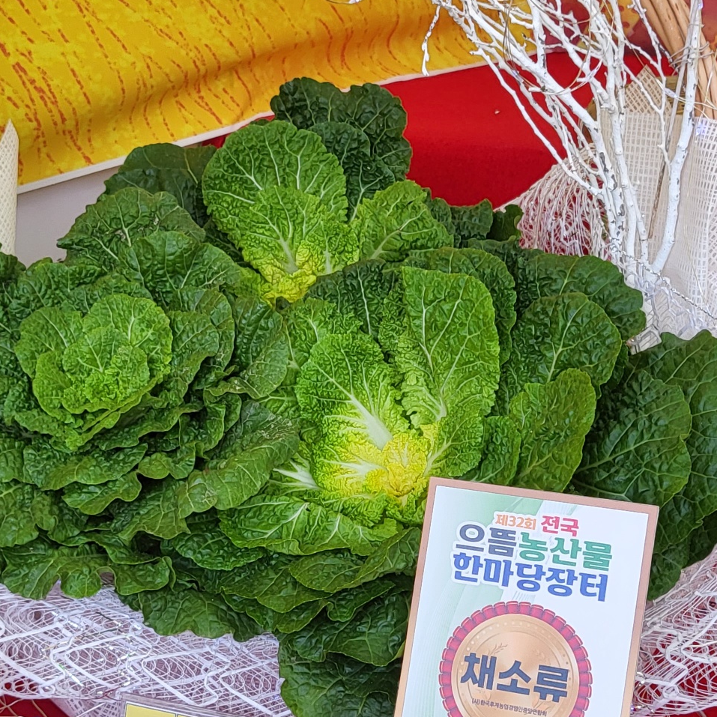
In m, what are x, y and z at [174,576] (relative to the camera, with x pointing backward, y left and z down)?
(-0.84, 0.14, 0.17)

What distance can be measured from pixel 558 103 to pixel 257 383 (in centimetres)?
34

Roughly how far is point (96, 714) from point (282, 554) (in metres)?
0.24

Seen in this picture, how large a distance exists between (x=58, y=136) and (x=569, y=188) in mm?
657

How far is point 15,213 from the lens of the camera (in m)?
1.18

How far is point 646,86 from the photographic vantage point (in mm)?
1118

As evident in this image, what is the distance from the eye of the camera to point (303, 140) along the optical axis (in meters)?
1.02

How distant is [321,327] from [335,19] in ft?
3.63

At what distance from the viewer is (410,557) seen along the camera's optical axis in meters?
0.79

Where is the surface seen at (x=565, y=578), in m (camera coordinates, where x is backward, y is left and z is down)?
(-0.73, -0.14, 0.15)

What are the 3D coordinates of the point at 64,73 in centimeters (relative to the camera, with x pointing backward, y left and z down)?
(-140, 37, -35)

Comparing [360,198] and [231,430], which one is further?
[360,198]

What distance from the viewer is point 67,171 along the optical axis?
145cm

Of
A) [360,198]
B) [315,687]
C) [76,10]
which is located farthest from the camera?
[76,10]

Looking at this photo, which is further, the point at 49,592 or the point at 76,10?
the point at 76,10

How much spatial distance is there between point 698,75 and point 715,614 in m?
0.48

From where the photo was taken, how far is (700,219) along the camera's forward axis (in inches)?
40.5

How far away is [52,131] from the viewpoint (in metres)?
1.41

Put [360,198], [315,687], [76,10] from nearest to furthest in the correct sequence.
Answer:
[315,687] < [360,198] < [76,10]

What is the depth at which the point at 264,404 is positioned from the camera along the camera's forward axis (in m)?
0.88

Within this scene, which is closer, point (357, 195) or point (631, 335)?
point (631, 335)

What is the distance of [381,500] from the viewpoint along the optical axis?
0.86 m

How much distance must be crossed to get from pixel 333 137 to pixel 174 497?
0.42 metres
